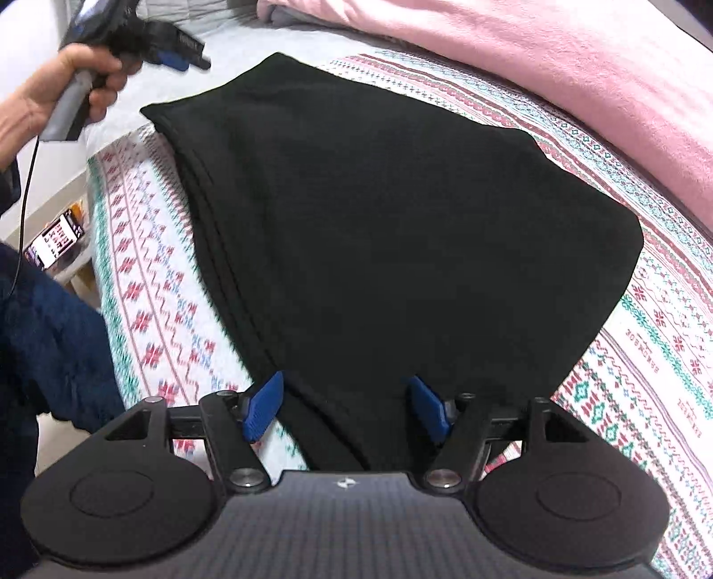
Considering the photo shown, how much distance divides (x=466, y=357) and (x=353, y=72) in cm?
40.1

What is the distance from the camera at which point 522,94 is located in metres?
0.340

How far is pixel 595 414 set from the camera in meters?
0.132

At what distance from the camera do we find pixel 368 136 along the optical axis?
0.799 ft

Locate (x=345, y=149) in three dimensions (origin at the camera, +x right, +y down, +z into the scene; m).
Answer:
(-0.002, -0.117, 0.236)

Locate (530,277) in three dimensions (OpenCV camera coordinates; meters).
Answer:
(0.107, -0.015, 0.172)

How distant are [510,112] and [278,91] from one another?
0.263 meters

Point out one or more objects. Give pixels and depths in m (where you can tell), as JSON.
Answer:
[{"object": "black pants", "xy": [379, 223], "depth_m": 0.196}, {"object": "lit screen", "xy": [56, 241]}, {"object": "patterned blanket", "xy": [147, 267], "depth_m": 0.192}]

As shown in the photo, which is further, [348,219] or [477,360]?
[348,219]

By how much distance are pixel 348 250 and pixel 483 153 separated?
0.142 meters

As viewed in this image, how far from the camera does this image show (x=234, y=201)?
0.210 m

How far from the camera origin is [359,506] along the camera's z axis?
0.160 ft

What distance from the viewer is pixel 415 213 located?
0.653 ft

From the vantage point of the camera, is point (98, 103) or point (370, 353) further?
point (98, 103)

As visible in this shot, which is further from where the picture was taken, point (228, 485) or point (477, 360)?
point (477, 360)

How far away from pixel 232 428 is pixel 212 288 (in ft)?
0.397

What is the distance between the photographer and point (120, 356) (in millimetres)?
159

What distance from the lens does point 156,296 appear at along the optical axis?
179 mm
